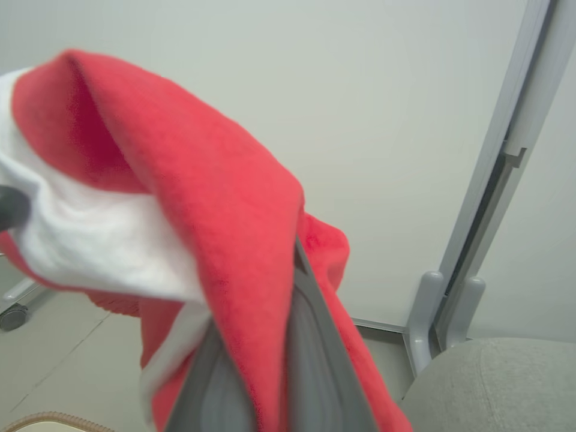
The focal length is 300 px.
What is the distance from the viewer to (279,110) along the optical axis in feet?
1.68

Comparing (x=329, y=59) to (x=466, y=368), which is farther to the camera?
(x=329, y=59)

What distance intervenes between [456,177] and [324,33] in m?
0.33

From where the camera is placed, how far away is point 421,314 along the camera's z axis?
647mm

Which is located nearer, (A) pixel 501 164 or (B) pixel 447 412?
(B) pixel 447 412

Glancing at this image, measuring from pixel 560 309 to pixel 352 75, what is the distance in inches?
24.58

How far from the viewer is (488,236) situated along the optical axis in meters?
0.55

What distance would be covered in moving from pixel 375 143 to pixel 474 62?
0.594ft

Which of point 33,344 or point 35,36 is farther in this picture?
point 33,344

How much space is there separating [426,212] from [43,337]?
0.89 meters

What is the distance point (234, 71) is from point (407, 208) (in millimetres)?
397

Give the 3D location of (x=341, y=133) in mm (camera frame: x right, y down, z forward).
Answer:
(92, -144, 514)

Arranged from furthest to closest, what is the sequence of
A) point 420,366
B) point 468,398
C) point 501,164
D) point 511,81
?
1. point 420,366
2. point 501,164
3. point 511,81
4. point 468,398

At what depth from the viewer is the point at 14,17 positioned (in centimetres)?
51.0

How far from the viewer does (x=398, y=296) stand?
64.4cm

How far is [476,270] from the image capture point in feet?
1.93

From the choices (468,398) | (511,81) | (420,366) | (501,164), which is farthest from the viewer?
(420,366)

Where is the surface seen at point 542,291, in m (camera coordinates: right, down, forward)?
(0.502, 0.149, 0.580)

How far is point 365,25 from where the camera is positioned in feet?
1.44

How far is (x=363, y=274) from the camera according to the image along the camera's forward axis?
632 millimetres

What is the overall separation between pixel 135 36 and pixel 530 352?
72.6 cm

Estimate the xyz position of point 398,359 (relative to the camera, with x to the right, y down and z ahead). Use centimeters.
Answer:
(25.9, 33.6, 69.3)

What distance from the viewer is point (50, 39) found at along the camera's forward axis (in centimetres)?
51.8
